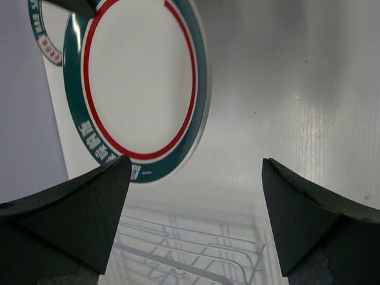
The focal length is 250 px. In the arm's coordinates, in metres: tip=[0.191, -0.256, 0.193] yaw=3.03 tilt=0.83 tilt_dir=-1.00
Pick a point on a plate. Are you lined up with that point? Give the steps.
Plate: pixel (139, 73)
Spot straight below the gripper: (291, 113)
Gap right in the image ≈ -0.113 m
Gap up in the image ≈ 0.046 m
Image right, in the arm's axes = (cos(yaw), sin(yaw)) = (cos(3.03), sin(3.03)) = (-0.994, 0.111)
Image up, in the arm's axes = (-sin(yaw), cos(yaw)) = (-0.111, -0.994)
Move = gap right × image right + gap up × image up = -0.113 × (-0.994, 0.111) + 0.046 × (-0.111, -0.994) = (0.107, -0.058) m
Target = tip + move = (0.191, -0.256) + (0.107, -0.058) = (0.298, -0.314) m
Distance to move = √(0.107² + (-0.058)²) = 0.122 m
Lined up (within 0.02 m)? 0.122 ≥ 0.02, so no
